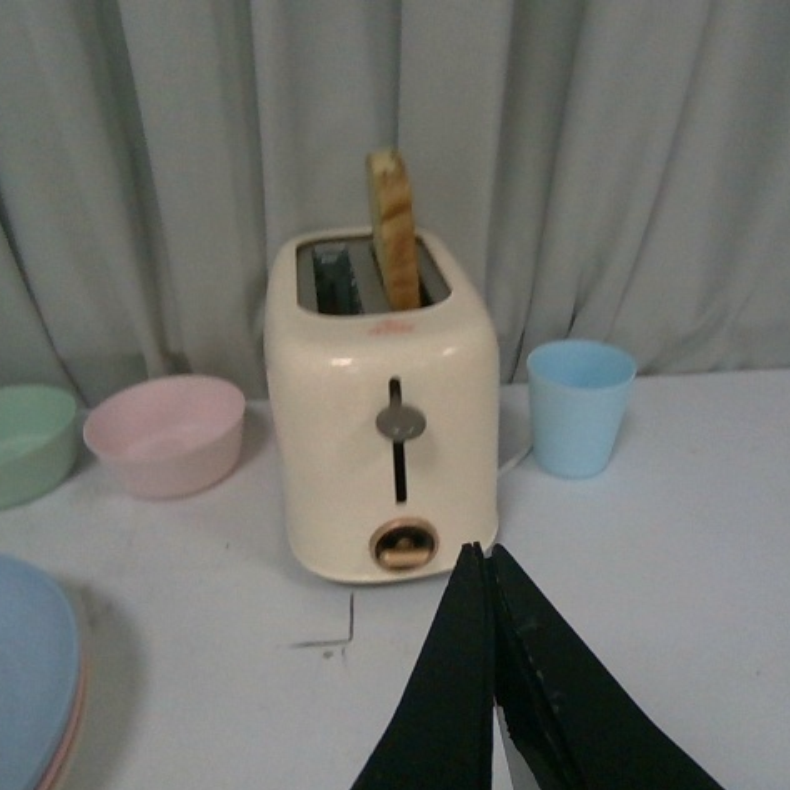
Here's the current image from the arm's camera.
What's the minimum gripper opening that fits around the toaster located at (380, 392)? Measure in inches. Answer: 4.8 inches, roughly.
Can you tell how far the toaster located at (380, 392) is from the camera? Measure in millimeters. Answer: 331 millimeters or so.
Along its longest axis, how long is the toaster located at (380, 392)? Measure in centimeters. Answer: Roughly 17.8 centimeters.
